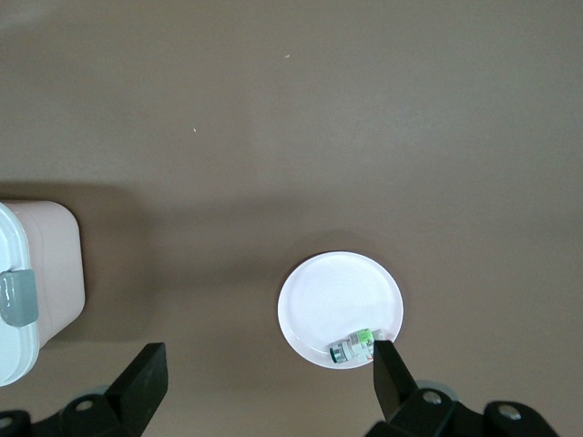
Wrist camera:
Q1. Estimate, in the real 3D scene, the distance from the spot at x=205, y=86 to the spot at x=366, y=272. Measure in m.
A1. 0.356

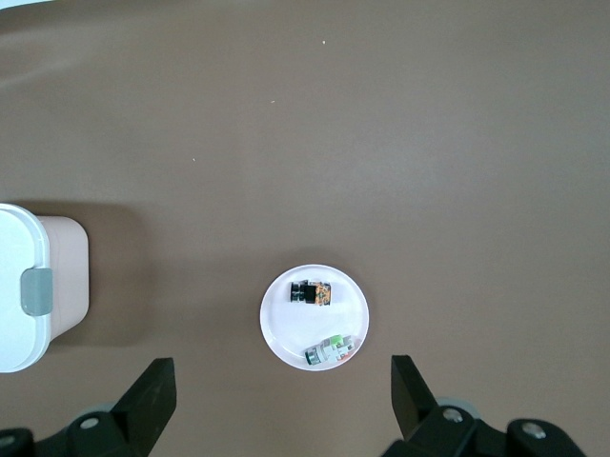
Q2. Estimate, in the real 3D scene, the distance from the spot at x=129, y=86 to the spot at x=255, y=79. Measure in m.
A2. 0.221

